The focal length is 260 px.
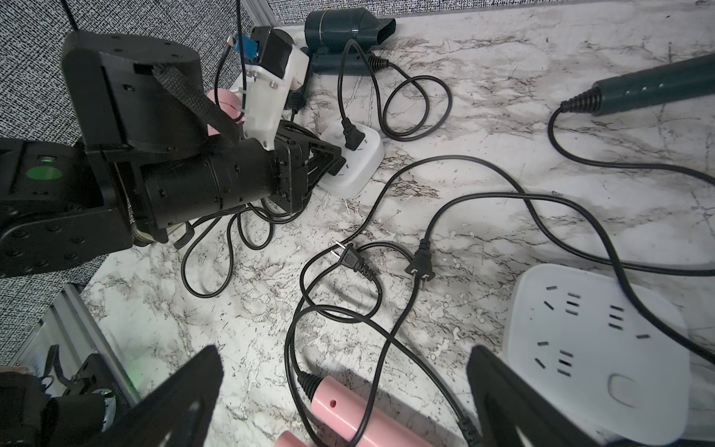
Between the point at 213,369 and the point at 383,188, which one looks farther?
the point at 383,188

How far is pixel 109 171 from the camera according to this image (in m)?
0.158

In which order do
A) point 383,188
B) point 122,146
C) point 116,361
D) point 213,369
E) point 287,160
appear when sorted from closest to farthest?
point 213,369 → point 122,146 → point 287,160 → point 383,188 → point 116,361

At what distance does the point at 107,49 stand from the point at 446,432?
1.159ft

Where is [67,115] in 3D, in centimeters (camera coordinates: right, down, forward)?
(-53.8, -18.7, 44.2)

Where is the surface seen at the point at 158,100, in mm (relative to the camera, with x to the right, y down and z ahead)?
(-122, -70, 149)

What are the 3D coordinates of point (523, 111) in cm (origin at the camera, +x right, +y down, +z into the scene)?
(20.7, -13.1, 32.7)

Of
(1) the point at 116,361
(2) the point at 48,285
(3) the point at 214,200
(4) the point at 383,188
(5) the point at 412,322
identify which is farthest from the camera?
(2) the point at 48,285

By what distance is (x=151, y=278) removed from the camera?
0.427m

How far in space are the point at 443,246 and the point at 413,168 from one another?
10.9 cm

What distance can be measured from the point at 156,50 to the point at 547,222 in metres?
0.354

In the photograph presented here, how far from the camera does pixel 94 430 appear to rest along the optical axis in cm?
31.2

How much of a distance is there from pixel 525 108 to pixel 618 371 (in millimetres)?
272

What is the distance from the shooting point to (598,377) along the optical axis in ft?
0.625

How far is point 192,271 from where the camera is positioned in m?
0.402

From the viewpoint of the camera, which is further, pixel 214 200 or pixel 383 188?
pixel 383 188

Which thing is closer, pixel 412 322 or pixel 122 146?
pixel 122 146

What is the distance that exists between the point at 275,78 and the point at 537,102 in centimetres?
31.6

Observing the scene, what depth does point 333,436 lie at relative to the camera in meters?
0.252

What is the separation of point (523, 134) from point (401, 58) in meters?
0.242

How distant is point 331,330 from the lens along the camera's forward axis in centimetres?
29.4

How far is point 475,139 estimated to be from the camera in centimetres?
33.4

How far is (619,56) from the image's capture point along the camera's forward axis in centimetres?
31.6
